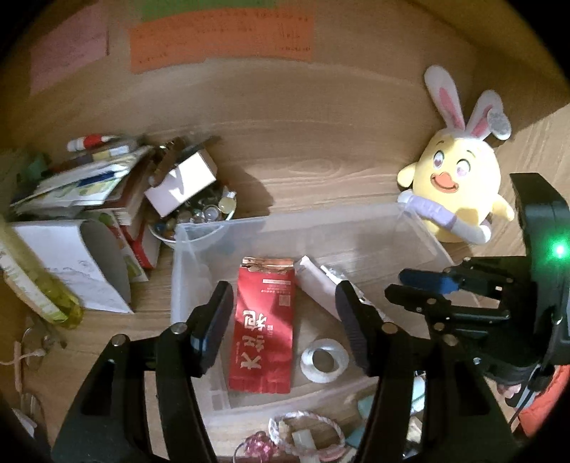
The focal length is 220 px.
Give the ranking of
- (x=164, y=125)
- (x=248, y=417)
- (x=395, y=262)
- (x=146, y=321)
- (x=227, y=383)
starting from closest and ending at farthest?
(x=248, y=417), (x=227, y=383), (x=146, y=321), (x=164, y=125), (x=395, y=262)

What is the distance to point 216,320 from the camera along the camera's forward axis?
0.280ft

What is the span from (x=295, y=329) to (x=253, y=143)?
0.732 ft

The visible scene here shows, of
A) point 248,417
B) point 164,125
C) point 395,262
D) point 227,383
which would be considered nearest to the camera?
point 248,417

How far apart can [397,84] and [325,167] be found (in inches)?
6.84

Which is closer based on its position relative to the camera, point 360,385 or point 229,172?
point 360,385

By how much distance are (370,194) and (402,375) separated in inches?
14.10

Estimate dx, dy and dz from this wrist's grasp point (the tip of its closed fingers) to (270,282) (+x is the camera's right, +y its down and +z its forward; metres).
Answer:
(-0.014, 0.015, 0.074)

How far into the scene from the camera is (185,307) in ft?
0.467

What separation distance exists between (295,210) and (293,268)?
0.153m

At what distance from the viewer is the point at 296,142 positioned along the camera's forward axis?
276mm

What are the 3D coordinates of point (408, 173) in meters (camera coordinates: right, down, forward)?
(0.214, -0.099, 0.330)

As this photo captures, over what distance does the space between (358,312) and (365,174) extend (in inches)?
11.83

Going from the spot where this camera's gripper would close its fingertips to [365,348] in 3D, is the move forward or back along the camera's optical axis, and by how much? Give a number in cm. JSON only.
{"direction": "back", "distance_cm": 6.1}

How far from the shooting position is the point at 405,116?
0.890 feet

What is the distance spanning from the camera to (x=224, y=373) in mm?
163

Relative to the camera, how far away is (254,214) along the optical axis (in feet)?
1.106

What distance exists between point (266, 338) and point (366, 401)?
0.113 meters

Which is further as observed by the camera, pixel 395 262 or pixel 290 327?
pixel 395 262

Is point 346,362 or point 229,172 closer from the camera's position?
point 346,362

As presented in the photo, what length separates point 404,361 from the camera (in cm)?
5.6

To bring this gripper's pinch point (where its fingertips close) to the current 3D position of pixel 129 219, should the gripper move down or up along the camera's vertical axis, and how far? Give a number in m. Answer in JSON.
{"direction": "up", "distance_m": 0.045}

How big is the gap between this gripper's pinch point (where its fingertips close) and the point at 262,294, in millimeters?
76

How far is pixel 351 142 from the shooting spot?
0.957ft

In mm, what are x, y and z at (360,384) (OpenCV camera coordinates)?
(46, 95, 104)

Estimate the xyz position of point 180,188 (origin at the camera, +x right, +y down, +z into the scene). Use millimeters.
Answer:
(-104, -42, 198)

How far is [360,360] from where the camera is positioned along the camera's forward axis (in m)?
0.070
